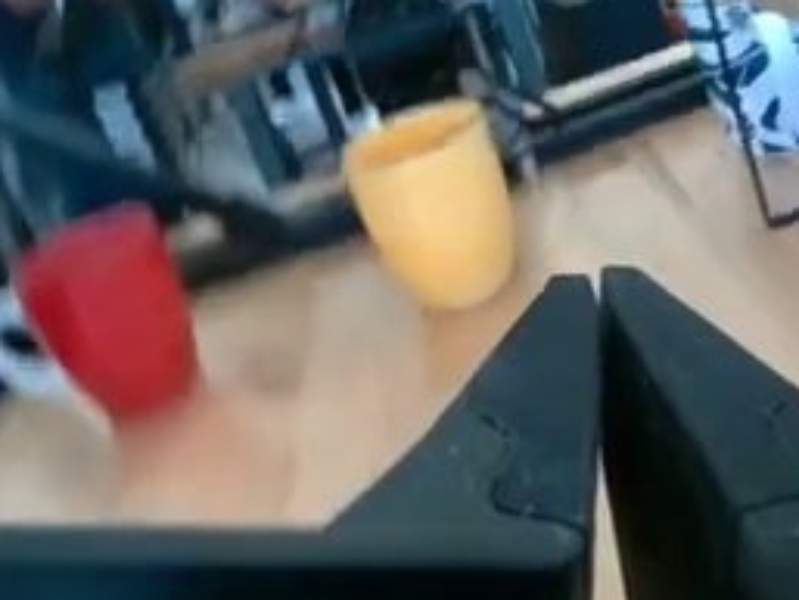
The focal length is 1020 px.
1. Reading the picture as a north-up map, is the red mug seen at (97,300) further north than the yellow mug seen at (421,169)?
No
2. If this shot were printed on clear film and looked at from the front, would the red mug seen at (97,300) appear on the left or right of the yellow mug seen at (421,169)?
Left
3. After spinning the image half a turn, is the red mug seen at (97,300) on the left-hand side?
No
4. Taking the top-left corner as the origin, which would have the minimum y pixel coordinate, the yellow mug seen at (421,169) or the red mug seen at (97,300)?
The yellow mug
